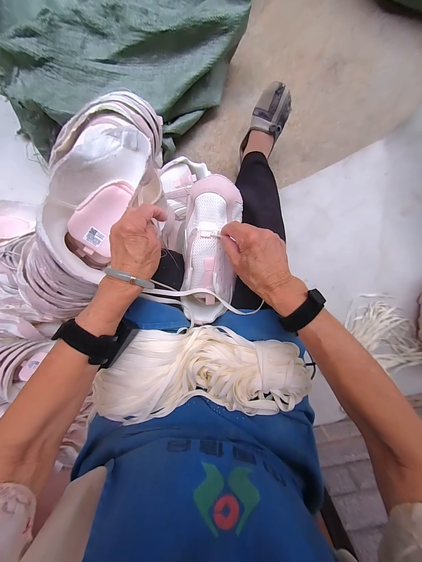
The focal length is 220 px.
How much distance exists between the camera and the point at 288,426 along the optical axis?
328 millimetres

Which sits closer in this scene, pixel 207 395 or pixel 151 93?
pixel 207 395

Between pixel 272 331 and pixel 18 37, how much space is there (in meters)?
0.800

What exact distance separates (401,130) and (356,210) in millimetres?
243

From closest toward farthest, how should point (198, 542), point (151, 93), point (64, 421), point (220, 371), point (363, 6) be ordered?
point (198, 542) → point (64, 421) → point (220, 371) → point (151, 93) → point (363, 6)

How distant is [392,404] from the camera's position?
214 mm

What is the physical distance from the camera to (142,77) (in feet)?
1.787

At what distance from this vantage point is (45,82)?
50.0 cm

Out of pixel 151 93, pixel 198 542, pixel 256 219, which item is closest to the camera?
pixel 198 542

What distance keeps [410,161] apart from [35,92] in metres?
0.973

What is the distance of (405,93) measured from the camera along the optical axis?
0.614 meters

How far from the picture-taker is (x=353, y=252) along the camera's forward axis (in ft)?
2.221

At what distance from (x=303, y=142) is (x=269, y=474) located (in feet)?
2.579

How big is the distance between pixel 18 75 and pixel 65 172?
45.9cm

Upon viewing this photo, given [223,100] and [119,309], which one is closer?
[119,309]

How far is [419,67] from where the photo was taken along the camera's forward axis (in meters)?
0.612

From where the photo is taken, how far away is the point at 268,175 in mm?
541

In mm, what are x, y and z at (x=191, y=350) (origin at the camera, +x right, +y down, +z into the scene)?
(-33, 115, 357)

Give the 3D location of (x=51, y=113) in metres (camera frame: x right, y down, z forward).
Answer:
(-0.374, -0.393, 0.507)

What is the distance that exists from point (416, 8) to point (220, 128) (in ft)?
2.047

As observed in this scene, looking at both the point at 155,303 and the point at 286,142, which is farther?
the point at 286,142

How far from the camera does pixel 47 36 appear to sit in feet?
1.550

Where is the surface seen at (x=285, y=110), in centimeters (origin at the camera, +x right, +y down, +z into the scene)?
(17.3, -39.7, 50.0)
